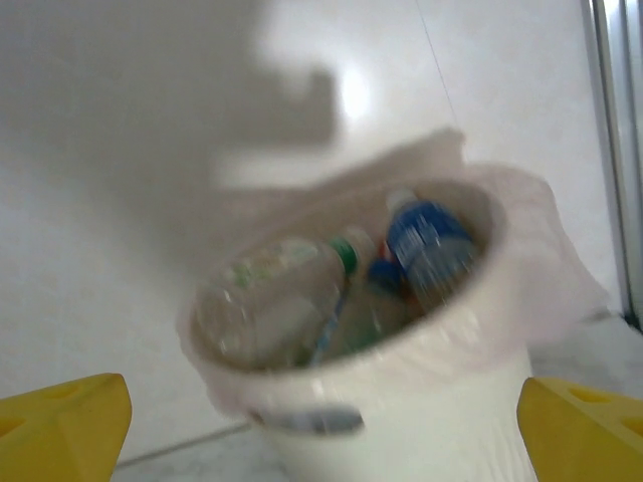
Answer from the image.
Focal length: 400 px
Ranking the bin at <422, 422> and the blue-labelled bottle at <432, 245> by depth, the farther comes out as the blue-labelled bottle.
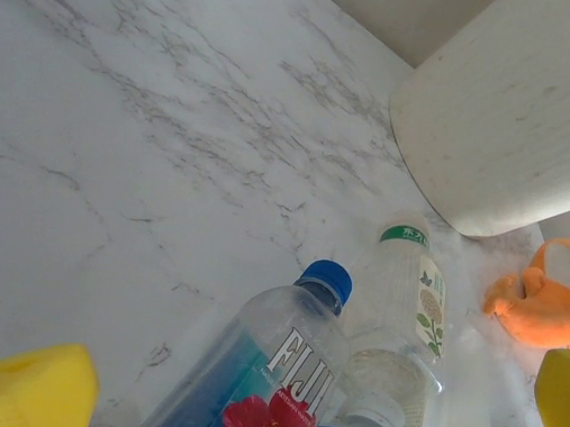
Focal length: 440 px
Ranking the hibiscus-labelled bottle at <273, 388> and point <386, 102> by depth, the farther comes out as point <386, 102>.
